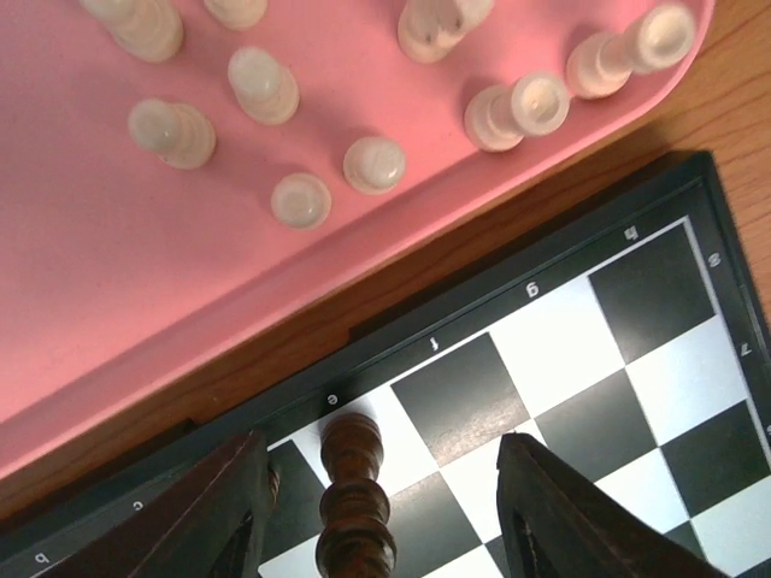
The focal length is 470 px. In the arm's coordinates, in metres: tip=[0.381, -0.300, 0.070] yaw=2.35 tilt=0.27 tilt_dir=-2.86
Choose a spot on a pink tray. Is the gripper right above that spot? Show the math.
Pink tray: pixel (142, 265)
Where the gripper would land: (367, 388)
Gap right in the image ≈ -0.062 m
Gap up in the image ≈ 0.034 m
Image right, in the arm's axes = (cos(yaw), sin(yaw)) = (cos(2.35), sin(2.35)) = (-0.703, 0.711)
Image up, in the arm's axes = (-sin(yaw), cos(yaw)) = (-0.711, -0.703)
Move = gap right × image right + gap up × image up = -0.062 × (-0.703, 0.711) + 0.034 × (-0.711, -0.703) = (0.019, -0.068) m
New position = tip + move = (0.381, -0.300) + (0.019, -0.068) = (0.400, -0.368) m
Length of the move = √(0.019² + (-0.068)²) = 0.071 m
Lined up (within 0.02 m)? 0.071 ≥ 0.02, so no
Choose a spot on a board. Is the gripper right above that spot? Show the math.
Board: pixel (611, 342)
Where the gripper would land: (367, 388)
Gap right in the image ≈ 0.071 m
Gap up in the image ≈ 0.011 m
Image right, in the arm's axes = (cos(yaw), sin(yaw)) = (cos(2.35), sin(2.35)) = (-0.703, 0.711)
Image up, in the arm's axes = (-sin(yaw), cos(yaw)) = (-0.711, -0.703)
Move = gap right × image right + gap up × image up = 0.071 × (-0.703, 0.711) + 0.011 × (-0.711, -0.703) = (-0.058, 0.043) m
New position = tip + move = (0.381, -0.300) + (-0.058, 0.043) = (0.323, -0.257) m
Length of the move = √((-0.058)² + 0.043²) = 0.072 m
Lined up (within 0.02 m)? 0.072 ≥ 0.02, so no
